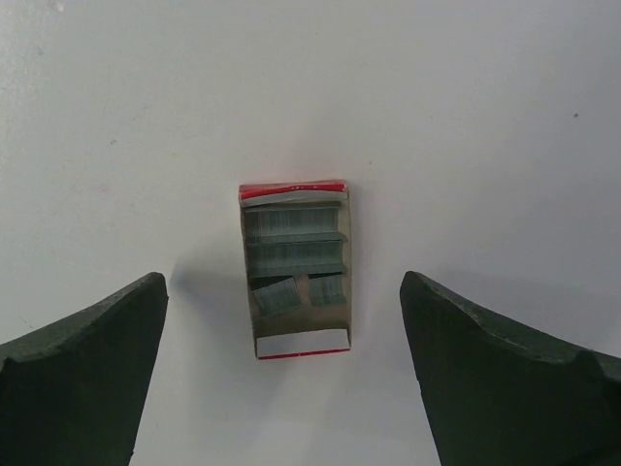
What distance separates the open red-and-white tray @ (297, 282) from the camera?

About 6.1in from the camera.

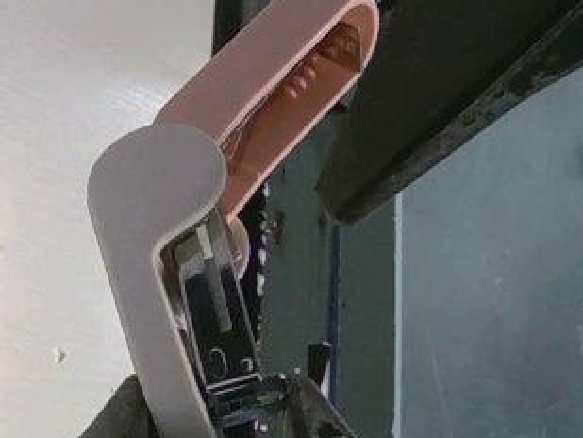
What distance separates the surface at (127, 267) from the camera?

About 5.4in from the camera.

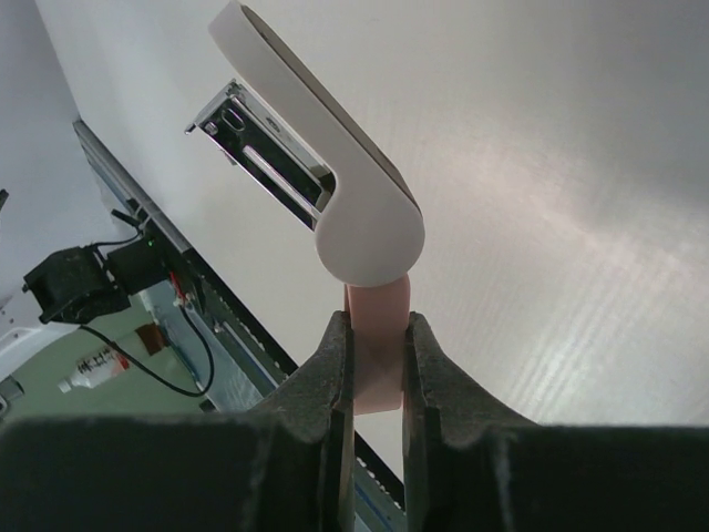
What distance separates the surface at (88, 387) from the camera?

About 43.8in from the camera.

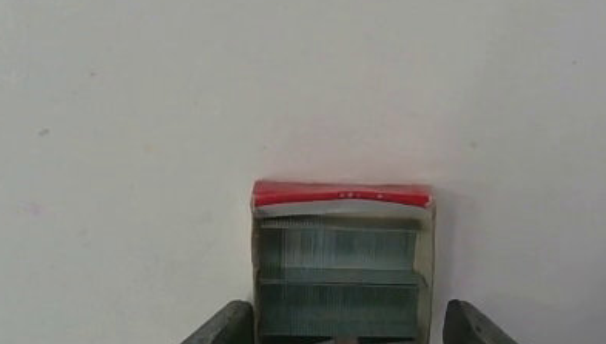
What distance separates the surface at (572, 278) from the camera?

About 5.9in from the camera.

